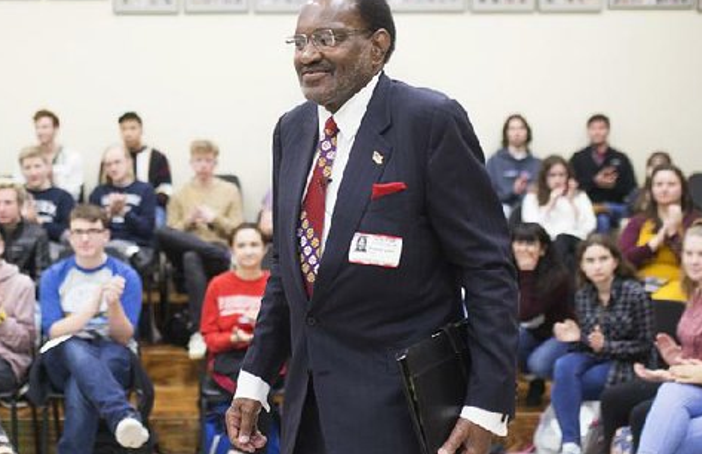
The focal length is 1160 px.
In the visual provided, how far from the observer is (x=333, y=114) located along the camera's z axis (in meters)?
2.07

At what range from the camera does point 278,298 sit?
2225 mm

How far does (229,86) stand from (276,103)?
34cm

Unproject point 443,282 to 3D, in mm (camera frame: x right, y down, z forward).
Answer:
(159, 96, 2027)

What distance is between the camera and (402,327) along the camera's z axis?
1994 mm

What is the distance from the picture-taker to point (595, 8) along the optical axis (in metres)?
7.83

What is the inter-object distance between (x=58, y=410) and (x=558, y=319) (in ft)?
7.71

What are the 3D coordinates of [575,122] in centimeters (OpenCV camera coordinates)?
(149, -70, 785)

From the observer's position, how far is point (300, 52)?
199 centimetres

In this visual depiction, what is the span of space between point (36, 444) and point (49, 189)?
1.94 metres

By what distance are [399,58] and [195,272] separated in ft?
7.88

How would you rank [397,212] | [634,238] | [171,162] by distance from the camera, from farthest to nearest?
[171,162] > [634,238] > [397,212]

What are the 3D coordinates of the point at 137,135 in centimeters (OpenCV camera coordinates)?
(-136, -58, 733)

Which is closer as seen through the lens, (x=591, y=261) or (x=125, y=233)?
(x=591, y=261)

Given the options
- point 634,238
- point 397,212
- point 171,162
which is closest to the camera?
point 397,212

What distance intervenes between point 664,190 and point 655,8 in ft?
7.25

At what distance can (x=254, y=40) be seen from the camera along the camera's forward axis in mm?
7745

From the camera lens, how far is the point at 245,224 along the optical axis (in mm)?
5236

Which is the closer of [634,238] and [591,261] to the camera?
[591,261]

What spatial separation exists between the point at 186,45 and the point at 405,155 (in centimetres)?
596

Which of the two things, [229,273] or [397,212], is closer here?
[397,212]

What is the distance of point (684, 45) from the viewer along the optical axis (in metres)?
7.88

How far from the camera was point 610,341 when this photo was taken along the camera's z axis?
4930 millimetres
